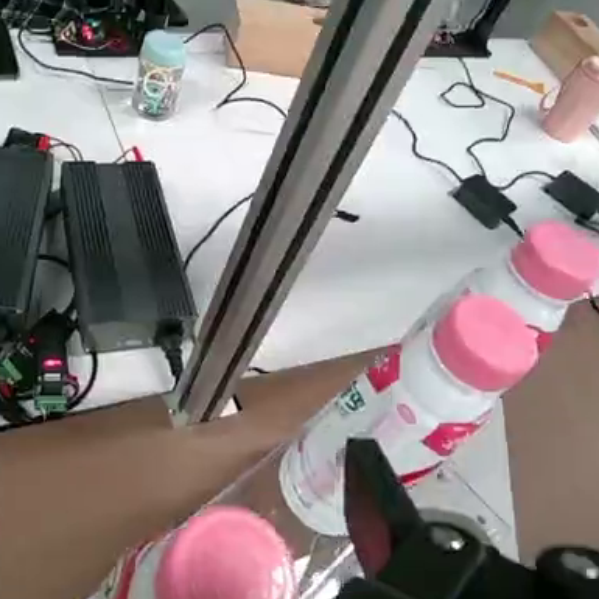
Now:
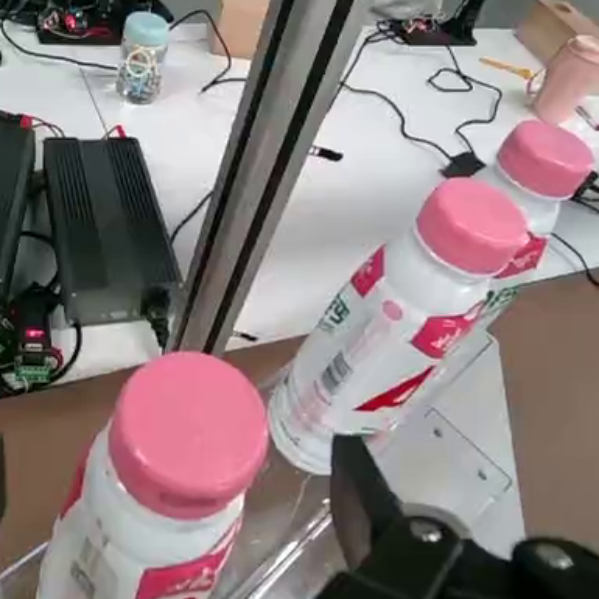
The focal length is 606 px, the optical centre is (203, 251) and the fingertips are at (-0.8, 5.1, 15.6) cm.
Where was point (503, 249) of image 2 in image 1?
[513, 372]
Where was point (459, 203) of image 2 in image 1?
[473, 323]
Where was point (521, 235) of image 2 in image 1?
[531, 356]
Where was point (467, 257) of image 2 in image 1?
[478, 376]
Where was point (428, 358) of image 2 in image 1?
[438, 456]
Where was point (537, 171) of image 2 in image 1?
[547, 278]
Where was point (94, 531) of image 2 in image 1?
out of view
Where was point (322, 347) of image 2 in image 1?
[337, 428]
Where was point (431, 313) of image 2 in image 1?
[443, 420]
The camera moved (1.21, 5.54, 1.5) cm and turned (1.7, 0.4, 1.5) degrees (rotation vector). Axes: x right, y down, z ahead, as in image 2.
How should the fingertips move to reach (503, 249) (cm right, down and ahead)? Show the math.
Match in image 1: (513, 372)
Lens distortion: small
With the camera's turn undone = (513, 372) rotated by (-1.7, -0.4, -1.5) degrees = (513, 382)
Disparity in y = 382 - 249 = 133 px
Pixels from centre = 382 - 251 = 131 px
Depth = (focal length · move down - pixels from centre · move ahead) / disparity = (606 · 5.54 - 131 · 1.5) / 133 = (3357.24 - 196.5) / 133 = 3160.74 / 133 = 23.8 cm
Right of the camera = (x - centre x) · depth / focal length = (503 - 203) · 23.8 / 606 = 11.8 cm
Down from the camera = (y - centre y) · depth / focal length = (249 - 251) · 23.8 / 606 = -0.1 cm
Offset = (right, down, depth) - fingertips = (11.8, -0.1, 23.8) - (-0.8, 5.1, 15.6) = (12.6, -5.2, 8.2) cm
Between the fingers? no
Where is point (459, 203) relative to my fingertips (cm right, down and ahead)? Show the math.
Match in image 1: (473, 323)
Lens distortion: small
With the camera's turn undone = (473, 323) rotated by (-1.7, -0.4, -1.5) degrees = (471, 334)
Disparity in y = 334 - 203 = 131 px
Pixels from centre = 334 - 251 = 83 px
Depth = (focal length · move down - pixels from centre · move ahead) / disparity = (606 · 5.54 - 83 · 1.5) / 131 = (3357.24 - 124.5) / 131 = 3232.74 / 131 = 24.7 cm
Right of the camera = (x - centre x) · depth / focal length = (459 - 203) · 24.7 / 606 = 10.4 cm
Down from the camera = (y - centre y) · depth / focal length = (203 - 251) · 24.7 / 606 = -2.0 cm
Offset = (right, down, depth) - fingertips = (10.4, -2.0, 24.7) - (-0.8, 5.1, 15.6) = (11.2, -7.1, 9.1) cm
Between the fingers? no
